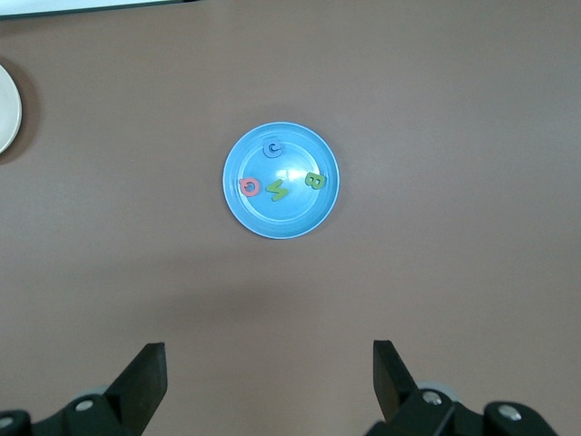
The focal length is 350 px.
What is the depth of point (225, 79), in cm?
61.7
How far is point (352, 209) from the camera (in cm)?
62.6
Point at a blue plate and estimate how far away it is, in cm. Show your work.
Pixel: (281, 170)
Edges: (222, 180), (339, 180)
Size in pixels = 339 − 222 = 117 px
True size ≈ 20.0 cm
Distance = focal length × true size / size in pixels = 350 × 20.0 / 117 = 59.8 cm
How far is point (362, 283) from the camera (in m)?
0.629
